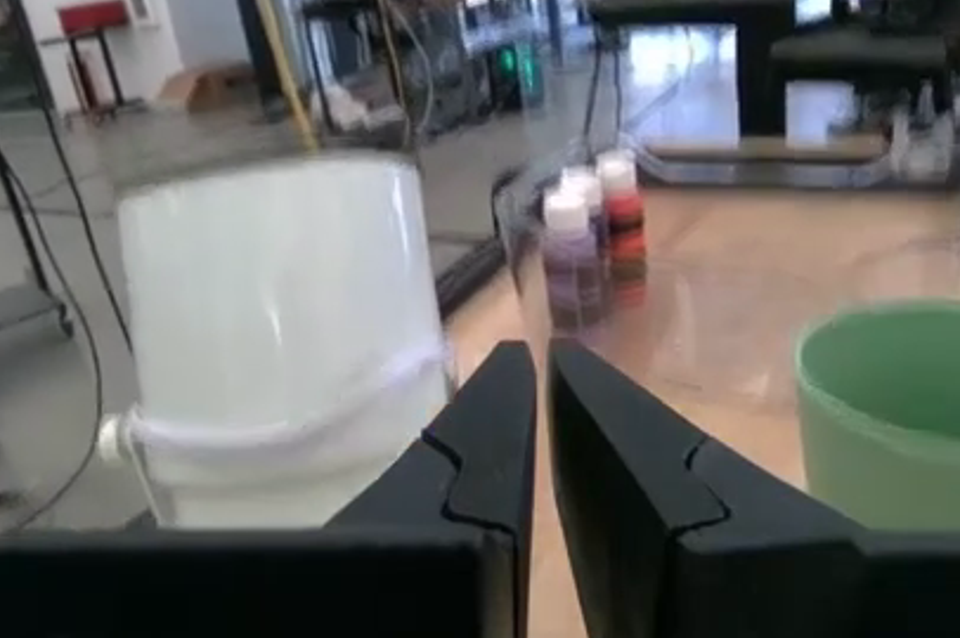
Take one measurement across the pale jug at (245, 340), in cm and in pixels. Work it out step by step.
Physical size: about 9.8 cm
Opposite edges: (133, 340), (443, 340)
Apparent size = 443 - 133 = 310 px
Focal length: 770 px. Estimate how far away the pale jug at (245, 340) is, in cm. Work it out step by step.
Distance = focal length * physical size / apparent size = 770 * 9.8 / 310 = 24.3 cm
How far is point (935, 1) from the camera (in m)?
0.468
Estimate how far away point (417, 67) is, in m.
4.854
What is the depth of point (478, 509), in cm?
6.1
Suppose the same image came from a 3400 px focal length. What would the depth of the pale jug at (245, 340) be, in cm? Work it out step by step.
Distance = focal length * physical size / apparent size = 3400 * 9.8 / 310 = 107.5 cm
